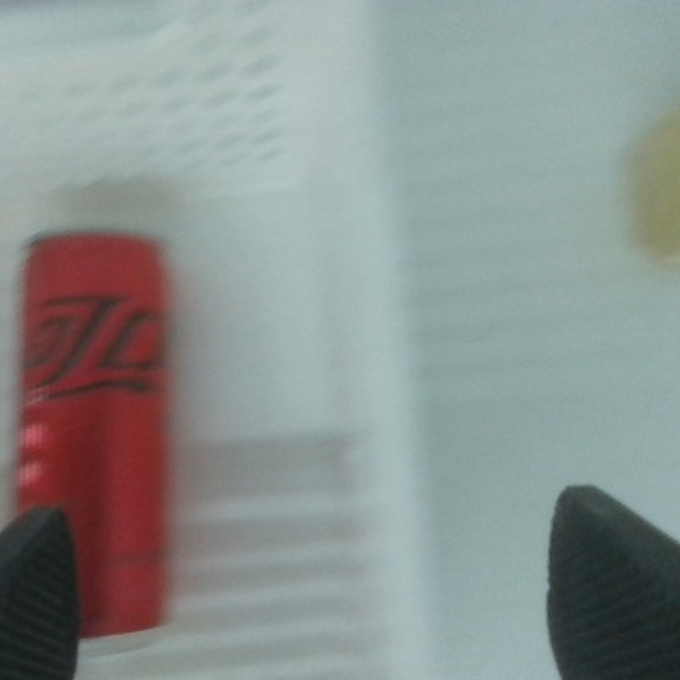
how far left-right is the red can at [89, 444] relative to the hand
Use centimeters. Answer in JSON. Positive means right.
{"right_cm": -6.4}
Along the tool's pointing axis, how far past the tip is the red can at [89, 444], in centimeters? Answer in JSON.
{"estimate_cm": 13.6}
